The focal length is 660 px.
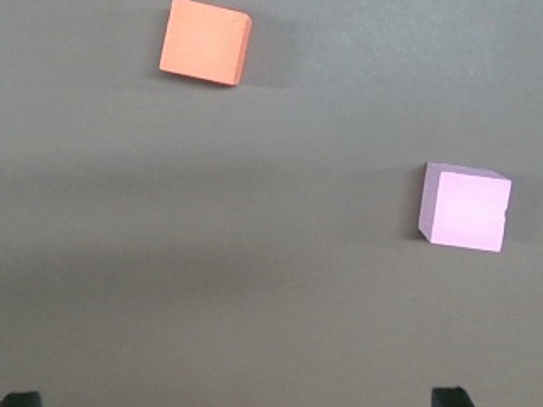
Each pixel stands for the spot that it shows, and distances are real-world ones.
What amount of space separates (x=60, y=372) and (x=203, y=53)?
0.341 meters

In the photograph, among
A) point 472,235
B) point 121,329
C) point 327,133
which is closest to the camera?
point 472,235

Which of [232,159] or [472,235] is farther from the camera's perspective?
[232,159]

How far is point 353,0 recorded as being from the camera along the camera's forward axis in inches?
22.52

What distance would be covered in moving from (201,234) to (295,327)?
12.5cm

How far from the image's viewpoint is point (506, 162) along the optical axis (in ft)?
1.951

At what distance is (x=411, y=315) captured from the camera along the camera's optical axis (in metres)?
0.625

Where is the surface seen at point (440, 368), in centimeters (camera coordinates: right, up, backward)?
(16.0, -15.6, -63.4)

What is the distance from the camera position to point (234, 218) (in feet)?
2.011

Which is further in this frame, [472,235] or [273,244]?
[273,244]

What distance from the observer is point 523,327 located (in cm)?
62.4

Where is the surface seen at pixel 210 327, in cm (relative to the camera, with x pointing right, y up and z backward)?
(-5.8, -11.7, -63.4)

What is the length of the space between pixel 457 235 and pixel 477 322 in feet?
0.393

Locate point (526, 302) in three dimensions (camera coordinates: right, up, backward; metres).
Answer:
(0.239, -0.092, -0.619)

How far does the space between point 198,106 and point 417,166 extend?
0.207 m

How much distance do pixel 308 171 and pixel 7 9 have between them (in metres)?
0.308

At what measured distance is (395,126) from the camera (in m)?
0.592

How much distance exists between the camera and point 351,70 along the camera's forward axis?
0.584m

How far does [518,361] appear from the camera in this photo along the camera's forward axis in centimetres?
63.0

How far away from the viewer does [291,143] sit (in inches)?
23.55

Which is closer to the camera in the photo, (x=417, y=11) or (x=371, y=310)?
(x=417, y=11)

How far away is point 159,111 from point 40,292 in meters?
0.207

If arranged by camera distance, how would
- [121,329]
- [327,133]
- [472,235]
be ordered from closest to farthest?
1. [472,235]
2. [327,133]
3. [121,329]
